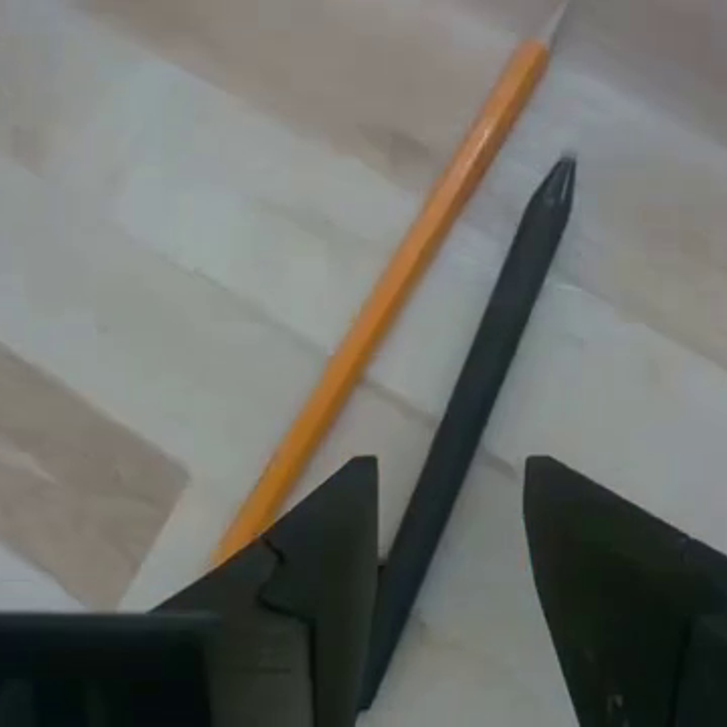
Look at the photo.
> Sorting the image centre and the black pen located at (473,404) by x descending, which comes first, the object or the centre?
the object
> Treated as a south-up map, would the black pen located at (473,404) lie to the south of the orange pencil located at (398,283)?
no
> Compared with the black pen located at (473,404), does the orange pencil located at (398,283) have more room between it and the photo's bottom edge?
yes
